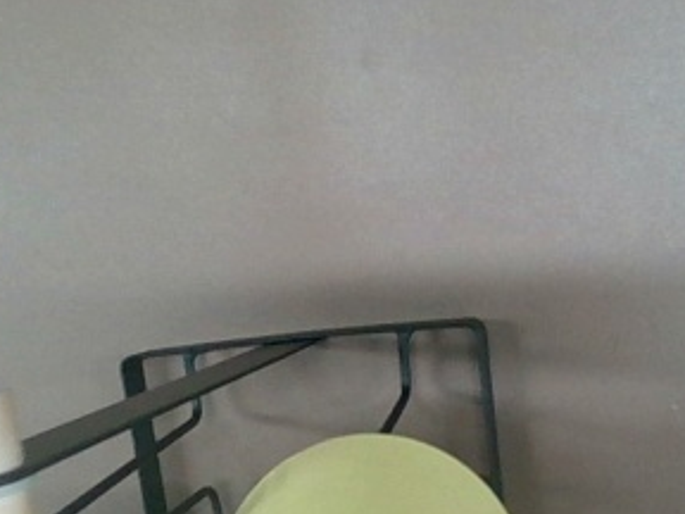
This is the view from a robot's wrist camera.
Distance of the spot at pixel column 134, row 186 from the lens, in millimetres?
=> 341 millimetres.
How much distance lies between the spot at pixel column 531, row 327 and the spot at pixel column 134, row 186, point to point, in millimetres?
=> 150 millimetres.
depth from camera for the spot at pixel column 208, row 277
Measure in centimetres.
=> 33.4 centimetres.
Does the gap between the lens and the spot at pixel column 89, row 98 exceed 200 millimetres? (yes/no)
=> Yes.
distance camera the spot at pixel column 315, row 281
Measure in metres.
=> 0.323 metres.
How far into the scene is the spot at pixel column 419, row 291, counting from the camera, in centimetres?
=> 31.2 centimetres.
